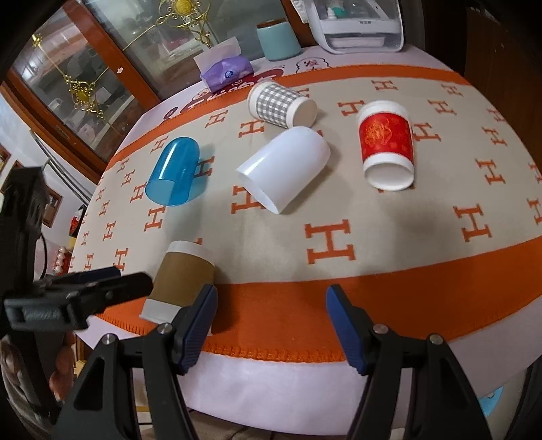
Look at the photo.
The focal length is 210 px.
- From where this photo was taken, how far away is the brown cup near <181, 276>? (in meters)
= 0.175
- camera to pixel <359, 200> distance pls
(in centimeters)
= 20.5
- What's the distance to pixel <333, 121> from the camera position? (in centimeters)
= 26.7
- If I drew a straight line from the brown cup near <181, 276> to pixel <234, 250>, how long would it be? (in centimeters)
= 7.0
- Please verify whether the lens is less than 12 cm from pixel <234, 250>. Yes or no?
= No.
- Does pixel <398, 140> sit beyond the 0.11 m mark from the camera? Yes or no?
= Yes.
